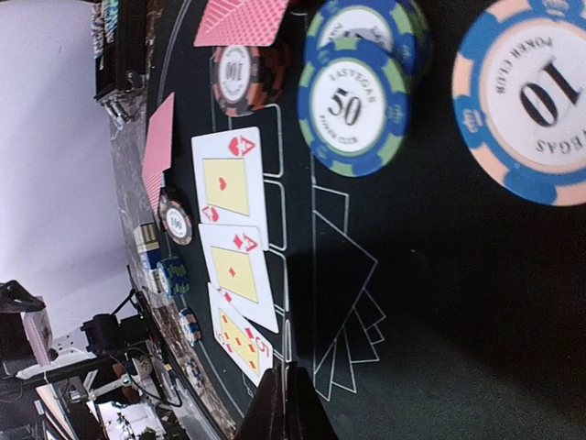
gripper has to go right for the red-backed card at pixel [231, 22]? nope
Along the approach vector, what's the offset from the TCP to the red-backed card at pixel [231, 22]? The forward distance from the fingertips along the tool axis to the red-backed card at pixel [231, 22] is 3.1 inches.
